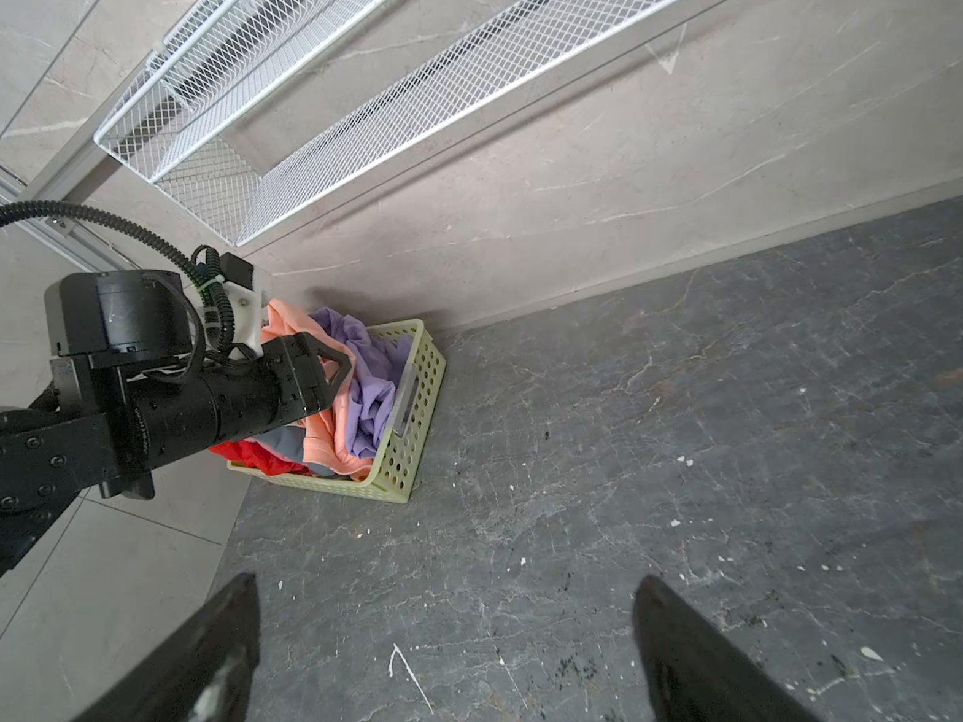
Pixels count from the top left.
To aim the arm at the lattice basket at [250, 35], jog it 6.1 inches to the left and 6.2 inches up.
The Euclidean distance from the gripper fingertips to the pale green basket at [385, 485] is 14.9 inches.
The approach-axis offset between the TCP and the lattice basket at [250, 35] is 13.9 inches.
